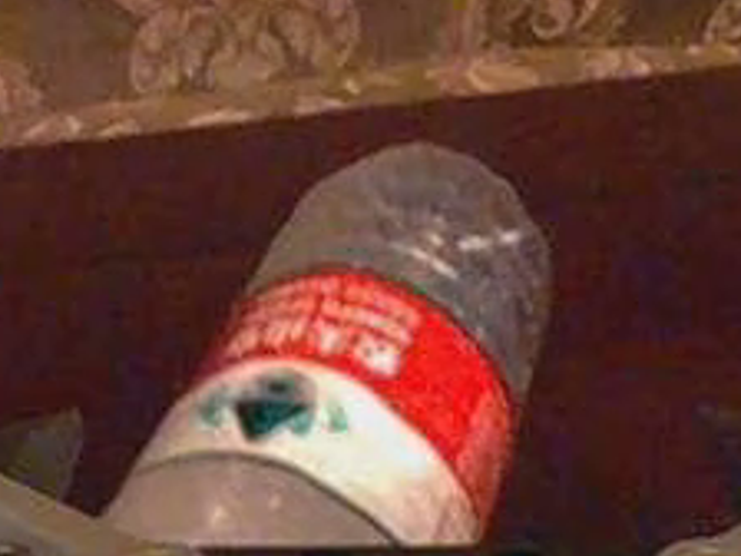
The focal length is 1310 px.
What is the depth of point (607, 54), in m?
1.422
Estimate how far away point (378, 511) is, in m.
0.215
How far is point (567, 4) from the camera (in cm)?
142.3
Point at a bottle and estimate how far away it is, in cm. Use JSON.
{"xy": [345, 415], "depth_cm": 22.6}
